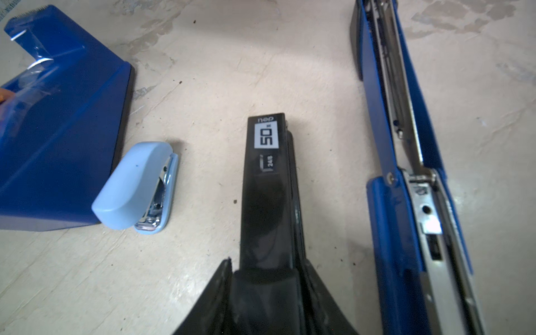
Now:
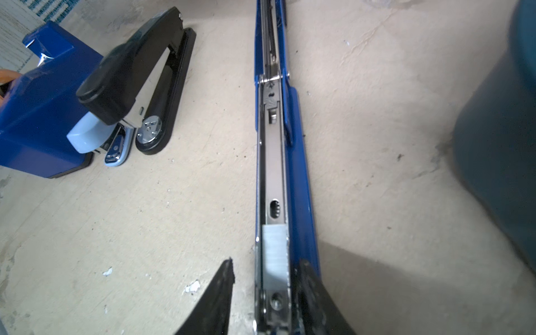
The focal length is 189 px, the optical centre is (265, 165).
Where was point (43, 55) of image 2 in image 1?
[38, 55]
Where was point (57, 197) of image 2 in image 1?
[57, 262]
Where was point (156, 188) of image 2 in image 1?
hidden
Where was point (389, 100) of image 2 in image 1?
out of view
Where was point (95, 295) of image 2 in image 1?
out of view
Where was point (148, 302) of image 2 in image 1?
out of view
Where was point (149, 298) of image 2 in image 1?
out of view
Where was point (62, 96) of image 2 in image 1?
[72, 127]
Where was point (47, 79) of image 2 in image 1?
[52, 103]
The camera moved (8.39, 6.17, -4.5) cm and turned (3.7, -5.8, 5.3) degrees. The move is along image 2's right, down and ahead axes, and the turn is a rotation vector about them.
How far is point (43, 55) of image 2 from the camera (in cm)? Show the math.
In image 1: (38, 55)
Lens distortion: small, but non-square pixels can throw off triangulation
Depth ≈ 21.4 cm
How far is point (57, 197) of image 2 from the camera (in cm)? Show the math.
In image 1: (57, 262)
Lens distortion: small, but non-square pixels can throw off triangulation
Depth ≈ 20.1 cm
